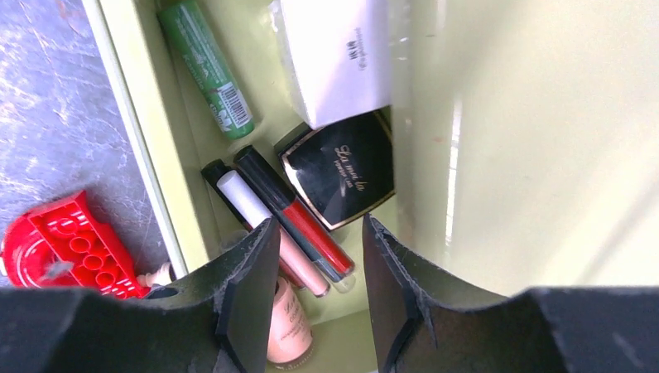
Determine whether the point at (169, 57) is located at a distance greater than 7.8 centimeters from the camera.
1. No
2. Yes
2
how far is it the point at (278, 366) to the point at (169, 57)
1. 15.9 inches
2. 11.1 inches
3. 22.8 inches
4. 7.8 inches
4
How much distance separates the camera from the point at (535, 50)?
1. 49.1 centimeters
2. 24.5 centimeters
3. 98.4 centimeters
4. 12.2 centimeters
4
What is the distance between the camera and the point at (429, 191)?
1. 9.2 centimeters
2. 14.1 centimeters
2
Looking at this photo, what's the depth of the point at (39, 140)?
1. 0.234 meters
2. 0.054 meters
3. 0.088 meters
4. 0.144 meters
1
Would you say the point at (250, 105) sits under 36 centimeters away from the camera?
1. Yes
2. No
1
